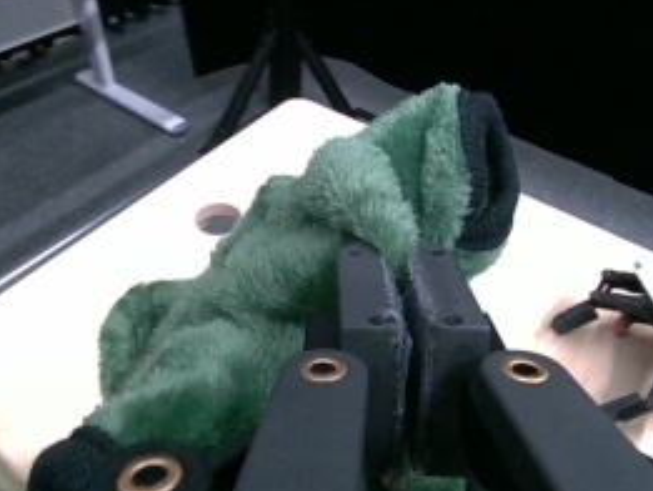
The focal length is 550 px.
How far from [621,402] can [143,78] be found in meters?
1.961

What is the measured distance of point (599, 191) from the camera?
165.9cm

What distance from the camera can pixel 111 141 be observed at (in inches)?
68.05

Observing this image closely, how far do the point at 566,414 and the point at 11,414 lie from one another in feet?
1.512

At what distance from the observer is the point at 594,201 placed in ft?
5.341

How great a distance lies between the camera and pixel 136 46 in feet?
7.091

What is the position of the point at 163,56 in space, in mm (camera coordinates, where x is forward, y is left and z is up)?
(2129, 629, 734)

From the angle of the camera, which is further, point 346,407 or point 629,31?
point 629,31

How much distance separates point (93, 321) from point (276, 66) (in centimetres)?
146.4

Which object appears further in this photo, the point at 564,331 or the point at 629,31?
the point at 629,31

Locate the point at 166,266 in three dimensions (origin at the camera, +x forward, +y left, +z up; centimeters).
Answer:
(53.1, 15.4, -2.1)

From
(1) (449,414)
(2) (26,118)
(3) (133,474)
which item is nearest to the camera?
(3) (133,474)

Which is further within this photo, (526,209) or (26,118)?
(26,118)

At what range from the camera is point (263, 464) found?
0.179ft

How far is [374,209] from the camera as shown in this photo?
0.370 ft

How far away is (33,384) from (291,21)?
141.2 cm

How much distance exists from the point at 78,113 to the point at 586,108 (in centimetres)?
153.6

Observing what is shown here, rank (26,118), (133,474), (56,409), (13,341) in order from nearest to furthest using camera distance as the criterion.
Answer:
1. (133,474)
2. (56,409)
3. (13,341)
4. (26,118)

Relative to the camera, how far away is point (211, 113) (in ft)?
6.133

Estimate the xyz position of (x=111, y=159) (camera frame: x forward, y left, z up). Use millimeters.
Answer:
(1670, 652, 262)

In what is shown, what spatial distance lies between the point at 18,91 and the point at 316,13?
3.496ft

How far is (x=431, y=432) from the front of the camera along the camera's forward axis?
0.272 ft

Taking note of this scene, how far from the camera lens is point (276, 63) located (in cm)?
178.5
